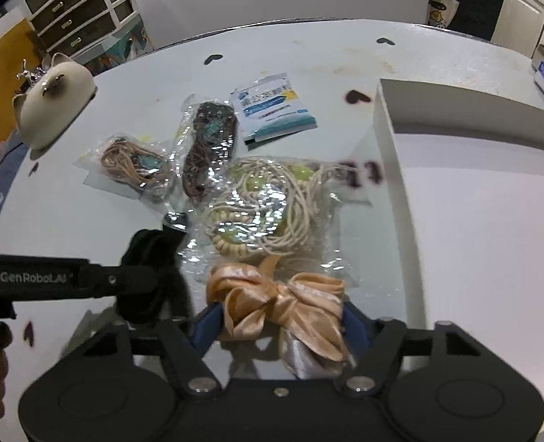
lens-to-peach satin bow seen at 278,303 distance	13 cm
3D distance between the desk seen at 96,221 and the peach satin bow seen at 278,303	22 cm
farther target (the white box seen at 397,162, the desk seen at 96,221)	The desk
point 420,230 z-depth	18 cm
